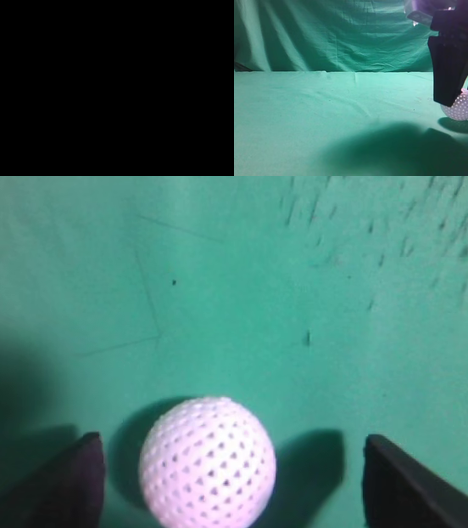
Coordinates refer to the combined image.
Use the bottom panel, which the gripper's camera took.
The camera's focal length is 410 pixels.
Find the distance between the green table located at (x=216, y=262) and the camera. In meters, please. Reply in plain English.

In this image, the depth of the green table located at (x=216, y=262) is roughly 0.134 m.

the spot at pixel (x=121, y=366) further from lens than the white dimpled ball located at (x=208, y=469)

yes

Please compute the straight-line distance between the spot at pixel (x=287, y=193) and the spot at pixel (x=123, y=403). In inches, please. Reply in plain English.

The distance of the spot at pixel (x=287, y=193) from the spot at pixel (x=123, y=403) is about 3.6 in.

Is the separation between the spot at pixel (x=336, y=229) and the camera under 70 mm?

no

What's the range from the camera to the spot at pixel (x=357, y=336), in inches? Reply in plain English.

The spot at pixel (x=357, y=336) has a depth from the camera of 5.3 in.

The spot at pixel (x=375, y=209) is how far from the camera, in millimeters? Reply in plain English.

The distance between the lens and the spot at pixel (x=375, y=209) is 125 mm.

